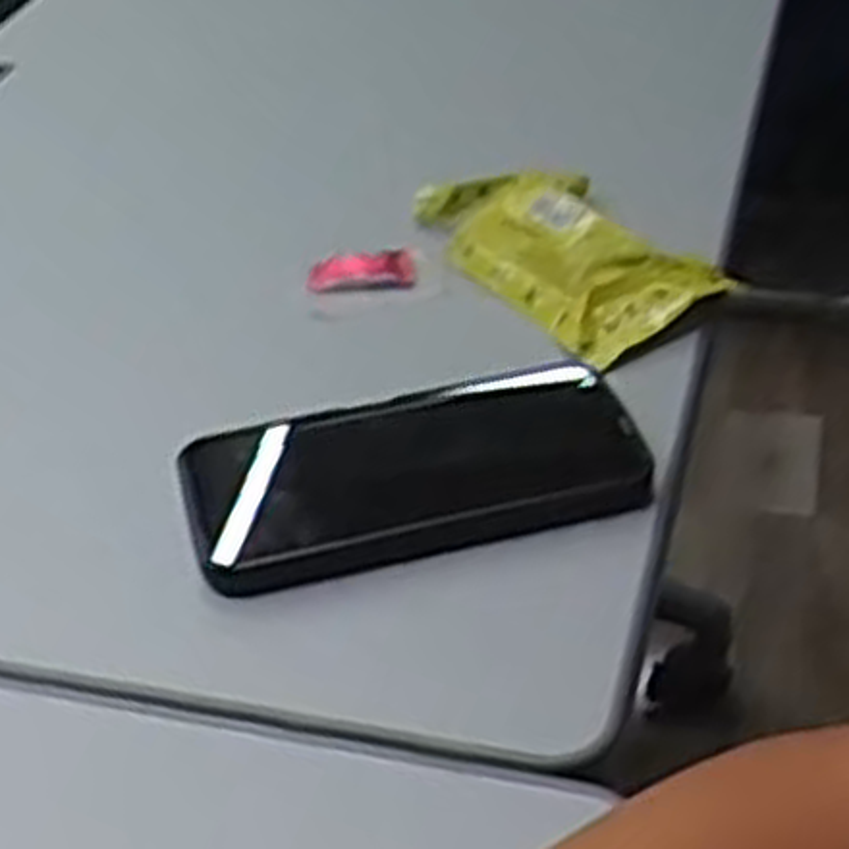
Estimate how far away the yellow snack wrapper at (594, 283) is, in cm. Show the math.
Endpoints: (425, 186), (650, 340)
Actual size ≈ 13.1 cm
Size in pixels = √((650 − 425)² + (340 − 186)²) = 273 px
Focal length ≈ 1490 px
Distance = focal length × actual size ÷ size in pixels = 1490 × 13.1 ÷ 273 = 71.5 cm
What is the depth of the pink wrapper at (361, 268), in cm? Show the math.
Endpoints: (308, 274), (417, 268)
Actual size ≈ 5.2 cm
Size in pixels = √((417 − 308)² + (274 − 268)²) = 109 px
Distance = focal length × actual size ÷ size in pixels = 1490 × 5.2 ÷ 109 = 71.1 cm
